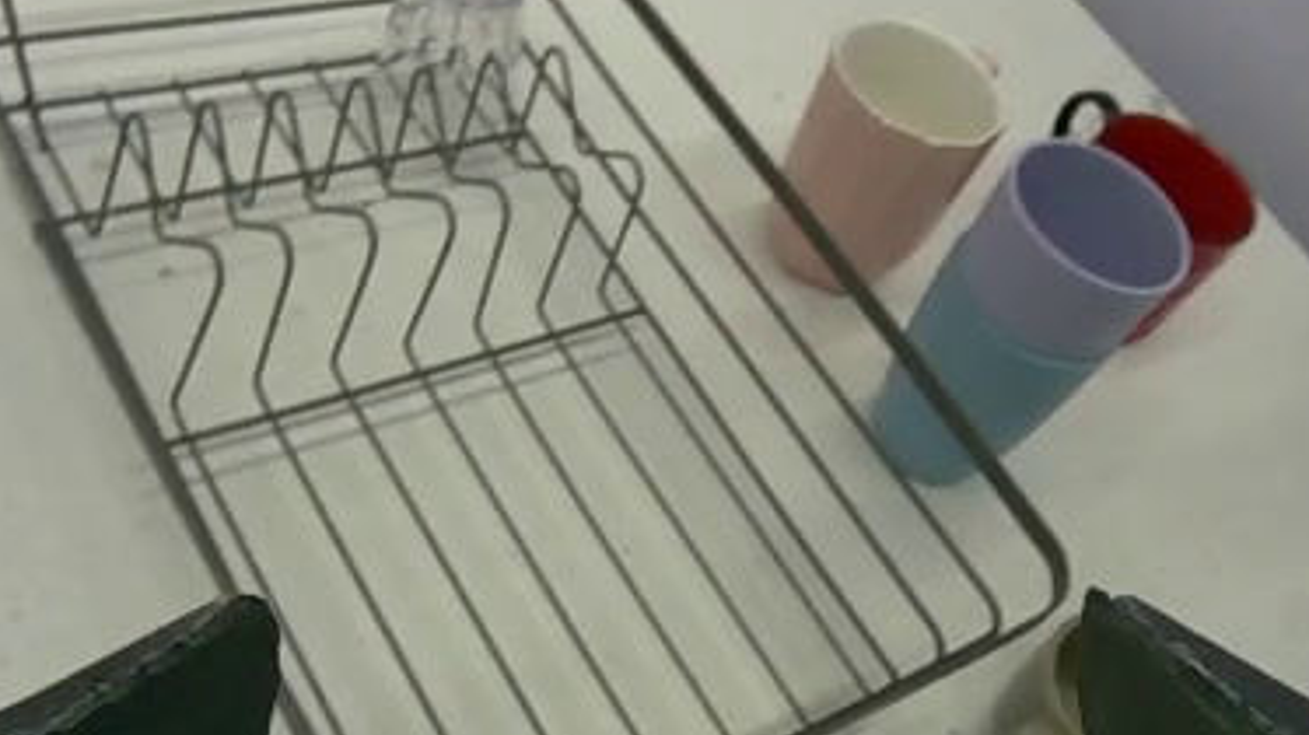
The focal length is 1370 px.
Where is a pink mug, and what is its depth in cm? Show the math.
Location: (883, 68)
Edge pixels: (813, 94), (958, 191)
Apparent size = √((958 − 813)² + (191 − 94)²) = 174 px
Actual size ≈ 7.7 cm
Distance = focal length × actual size / apparent size = 1370 × 7.7 / 174 = 60.6 cm
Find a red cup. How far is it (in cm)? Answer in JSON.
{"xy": [1202, 183], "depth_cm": 70.6}
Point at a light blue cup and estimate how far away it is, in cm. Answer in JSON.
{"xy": [1072, 306], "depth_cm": 50.8}
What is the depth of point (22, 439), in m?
0.479
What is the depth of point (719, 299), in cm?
63.5
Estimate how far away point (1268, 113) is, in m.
0.888
